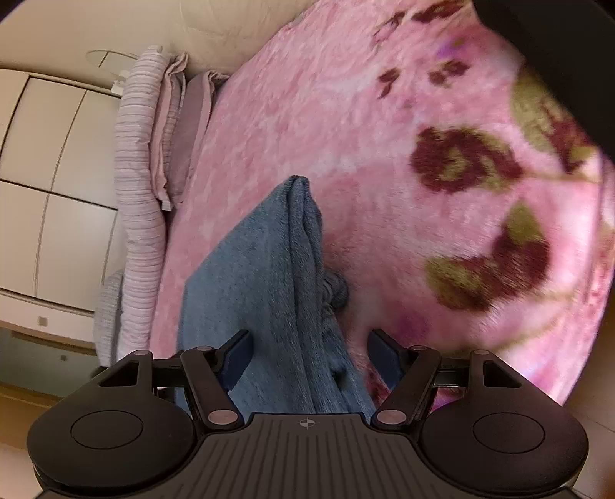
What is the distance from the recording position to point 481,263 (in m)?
0.114

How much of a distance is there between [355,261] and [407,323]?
5.5cm

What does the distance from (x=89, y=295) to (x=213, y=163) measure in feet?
6.804

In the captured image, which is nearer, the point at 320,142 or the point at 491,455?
the point at 491,455

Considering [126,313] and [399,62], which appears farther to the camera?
[126,313]

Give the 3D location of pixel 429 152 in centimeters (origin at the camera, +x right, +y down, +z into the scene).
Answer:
(7.0, -6.4, 14.4)

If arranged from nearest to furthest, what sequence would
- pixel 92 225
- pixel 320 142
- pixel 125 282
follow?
pixel 320 142, pixel 125 282, pixel 92 225

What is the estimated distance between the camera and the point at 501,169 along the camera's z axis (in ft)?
0.358

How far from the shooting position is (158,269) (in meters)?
0.797

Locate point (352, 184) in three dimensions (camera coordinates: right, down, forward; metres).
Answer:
(0.033, -0.058, 0.198)

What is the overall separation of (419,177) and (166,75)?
84.7 centimetres

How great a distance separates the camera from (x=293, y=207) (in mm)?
140

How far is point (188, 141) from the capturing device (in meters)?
0.746

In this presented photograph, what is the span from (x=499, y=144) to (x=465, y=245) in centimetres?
5.7

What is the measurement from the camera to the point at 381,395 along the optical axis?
5.18 inches

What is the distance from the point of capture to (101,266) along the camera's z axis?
185.8 cm

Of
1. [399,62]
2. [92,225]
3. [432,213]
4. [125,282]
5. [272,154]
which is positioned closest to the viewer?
[432,213]

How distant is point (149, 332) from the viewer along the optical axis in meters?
0.829

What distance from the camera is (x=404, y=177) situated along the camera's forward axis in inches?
6.20

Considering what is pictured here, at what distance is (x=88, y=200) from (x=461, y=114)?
2.377m

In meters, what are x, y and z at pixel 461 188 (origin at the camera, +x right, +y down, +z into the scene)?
(0.078, -0.039, 0.126)

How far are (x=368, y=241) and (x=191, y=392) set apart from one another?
13.6 centimetres
